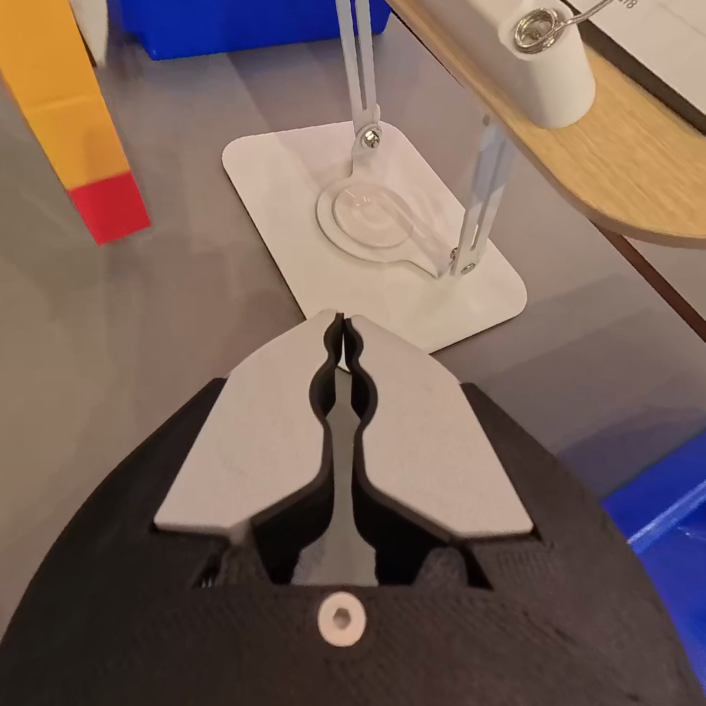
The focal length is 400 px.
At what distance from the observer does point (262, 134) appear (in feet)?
1.051

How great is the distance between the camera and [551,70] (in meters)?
0.101

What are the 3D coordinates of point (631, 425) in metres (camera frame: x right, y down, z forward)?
(0.182, 0.046, 0.269)

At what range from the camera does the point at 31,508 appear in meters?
0.178

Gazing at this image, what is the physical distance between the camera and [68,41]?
0.145 m

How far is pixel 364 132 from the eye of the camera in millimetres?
308

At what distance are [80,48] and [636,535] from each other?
10.27 inches

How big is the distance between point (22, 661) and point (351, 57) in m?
0.314

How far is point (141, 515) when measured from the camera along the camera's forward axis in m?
0.066

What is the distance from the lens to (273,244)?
10.67 inches

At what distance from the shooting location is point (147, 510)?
0.067 meters

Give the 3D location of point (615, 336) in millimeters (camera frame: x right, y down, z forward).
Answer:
(196, -15, 304)

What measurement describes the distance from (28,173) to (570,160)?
12.72 inches

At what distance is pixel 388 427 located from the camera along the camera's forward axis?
8.4 centimetres

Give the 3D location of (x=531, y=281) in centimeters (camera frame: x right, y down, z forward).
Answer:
(13.8, -5.8, 31.1)
